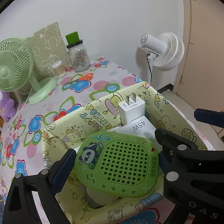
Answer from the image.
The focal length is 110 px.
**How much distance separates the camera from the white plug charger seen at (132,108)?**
Estimated at 16.0 centimetres.

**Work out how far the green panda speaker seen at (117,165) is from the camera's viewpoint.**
Maybe 9.5 centimetres.

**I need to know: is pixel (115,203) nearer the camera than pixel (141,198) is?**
no

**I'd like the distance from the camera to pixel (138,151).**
About 10.5 centimetres from the camera.

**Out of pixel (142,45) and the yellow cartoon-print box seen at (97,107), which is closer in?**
The yellow cartoon-print box seen at (97,107) is nearer the lens.

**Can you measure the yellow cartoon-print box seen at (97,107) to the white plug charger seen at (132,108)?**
I'd say 5.3 centimetres.

